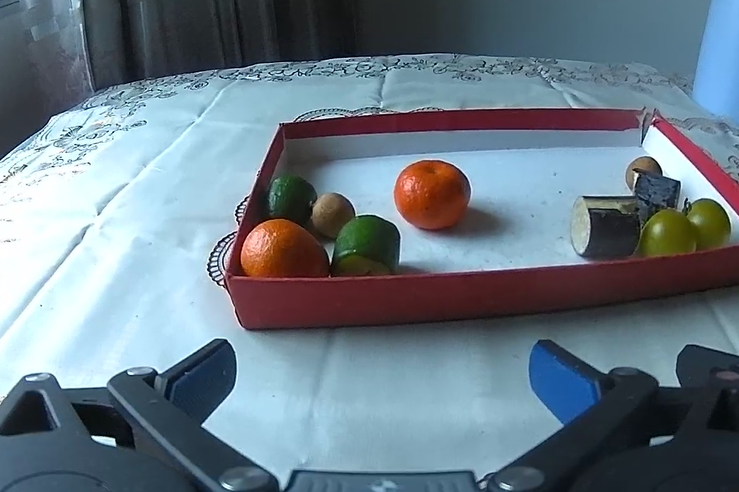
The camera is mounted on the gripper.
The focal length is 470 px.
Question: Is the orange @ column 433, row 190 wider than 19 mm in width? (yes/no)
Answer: Yes.

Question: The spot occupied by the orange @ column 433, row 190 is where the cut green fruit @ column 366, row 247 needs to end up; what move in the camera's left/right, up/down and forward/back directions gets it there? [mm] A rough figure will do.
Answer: 36 mm right, then 30 mm up, then 41 mm forward.

